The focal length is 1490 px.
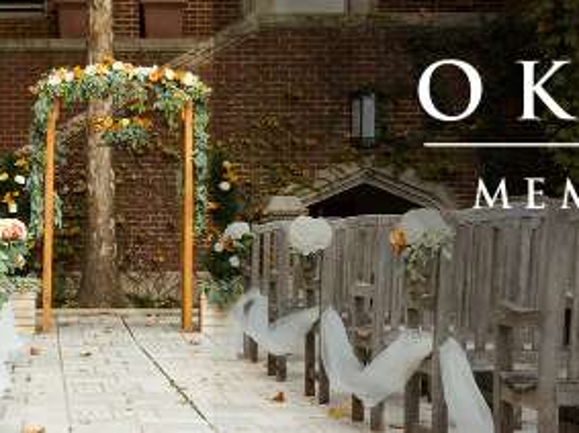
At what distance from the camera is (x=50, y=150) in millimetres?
10289

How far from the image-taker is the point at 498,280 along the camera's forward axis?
4358 mm

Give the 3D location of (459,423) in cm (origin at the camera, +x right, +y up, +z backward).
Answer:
(50, -62, -450)

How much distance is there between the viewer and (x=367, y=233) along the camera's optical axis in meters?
6.63

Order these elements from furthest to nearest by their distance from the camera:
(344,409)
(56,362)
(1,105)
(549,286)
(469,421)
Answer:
(1,105), (56,362), (344,409), (469,421), (549,286)

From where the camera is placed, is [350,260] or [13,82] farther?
[13,82]

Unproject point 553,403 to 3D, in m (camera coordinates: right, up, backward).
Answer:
(0.65, -0.47, -3.80)

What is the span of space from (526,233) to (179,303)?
909 centimetres

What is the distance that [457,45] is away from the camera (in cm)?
1341

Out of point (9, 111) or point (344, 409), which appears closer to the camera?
point (344, 409)

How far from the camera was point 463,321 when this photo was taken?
459 cm

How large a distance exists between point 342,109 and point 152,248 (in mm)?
2133

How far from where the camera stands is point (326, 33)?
13.3m

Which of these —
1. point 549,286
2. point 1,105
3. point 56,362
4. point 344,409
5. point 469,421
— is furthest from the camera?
point 1,105

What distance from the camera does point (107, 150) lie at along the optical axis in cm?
1178

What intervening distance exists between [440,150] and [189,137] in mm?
3758

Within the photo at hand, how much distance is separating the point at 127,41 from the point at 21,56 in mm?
1008

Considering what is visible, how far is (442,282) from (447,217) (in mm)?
259

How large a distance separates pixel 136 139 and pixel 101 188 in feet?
3.16

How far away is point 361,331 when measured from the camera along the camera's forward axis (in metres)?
6.21

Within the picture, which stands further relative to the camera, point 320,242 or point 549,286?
point 320,242

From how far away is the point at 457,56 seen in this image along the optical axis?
13.5 metres

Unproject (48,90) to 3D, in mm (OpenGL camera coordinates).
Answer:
(-1654, 863, -10118)
